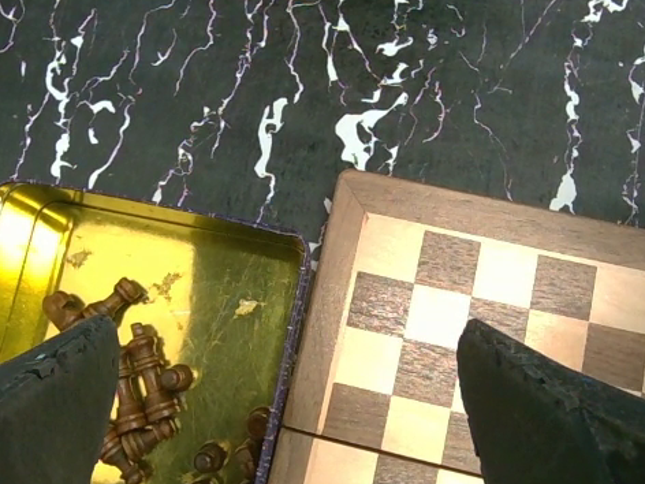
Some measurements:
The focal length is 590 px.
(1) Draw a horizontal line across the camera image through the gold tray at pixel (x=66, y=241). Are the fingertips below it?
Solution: Yes.
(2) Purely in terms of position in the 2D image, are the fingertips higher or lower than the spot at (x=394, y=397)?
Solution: Higher.
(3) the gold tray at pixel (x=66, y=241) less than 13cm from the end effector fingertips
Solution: No.
